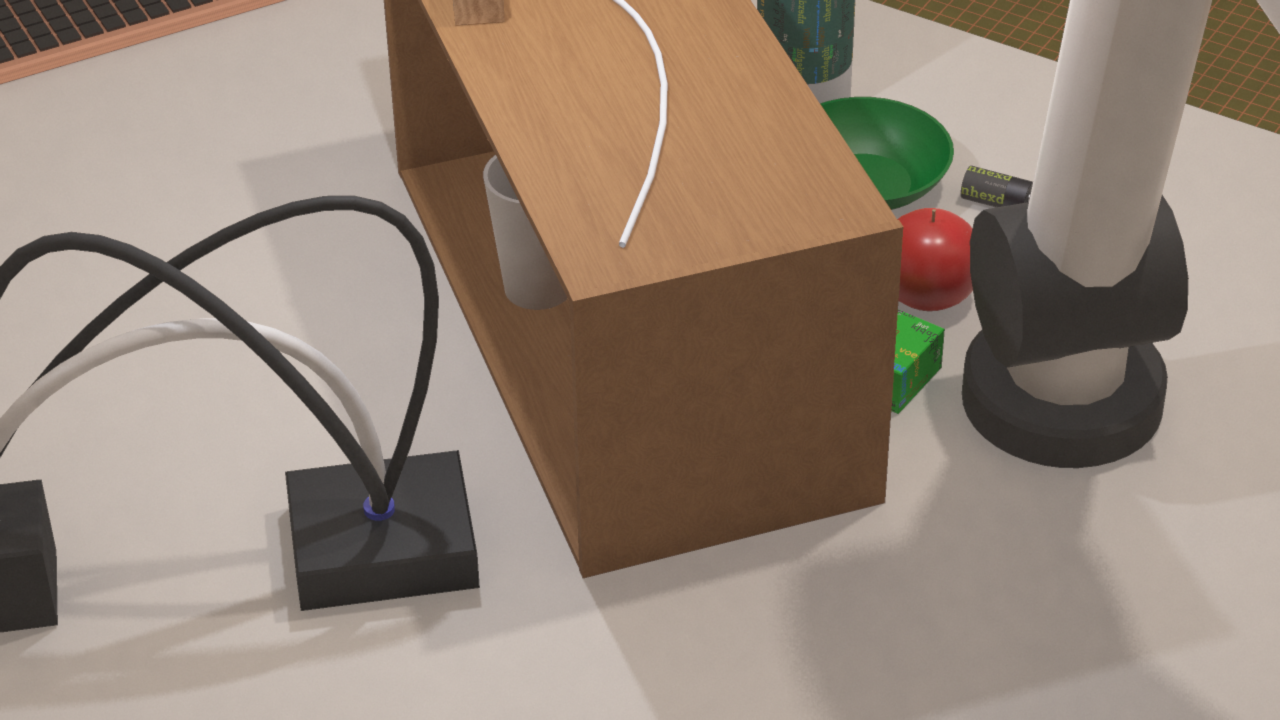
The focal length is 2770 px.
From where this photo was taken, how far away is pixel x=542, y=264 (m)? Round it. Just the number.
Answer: 2.0
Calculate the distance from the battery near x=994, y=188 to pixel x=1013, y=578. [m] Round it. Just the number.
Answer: 0.4
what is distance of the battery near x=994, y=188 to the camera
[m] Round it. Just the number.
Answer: 2.1
